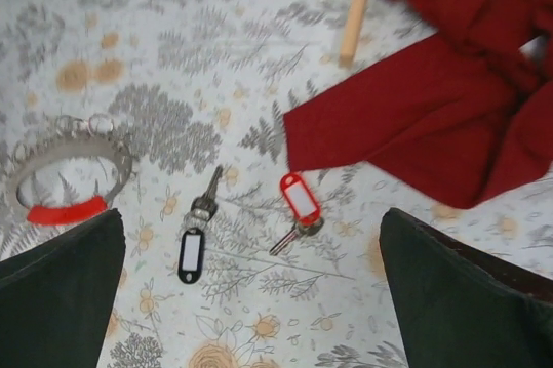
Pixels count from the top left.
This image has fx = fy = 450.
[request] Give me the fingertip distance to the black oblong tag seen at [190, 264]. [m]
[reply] Straight-line range from the fingertips to the black oblong tag seen at [190, 264]: 0.242 meters.
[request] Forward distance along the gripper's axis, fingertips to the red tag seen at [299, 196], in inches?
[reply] The red tag seen at [299, 196] lies ahead of the gripper tips, along the gripper axis, by 5.5 inches.
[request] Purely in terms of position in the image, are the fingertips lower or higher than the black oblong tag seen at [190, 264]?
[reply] In the image, the fingertips appear higher than the black oblong tag seen at [190, 264].
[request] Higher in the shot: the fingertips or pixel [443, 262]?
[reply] The fingertips are higher in the shot.
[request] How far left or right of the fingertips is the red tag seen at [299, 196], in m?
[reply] Taken left-right from the claw, the red tag seen at [299, 196] is located 0.039 meters right.
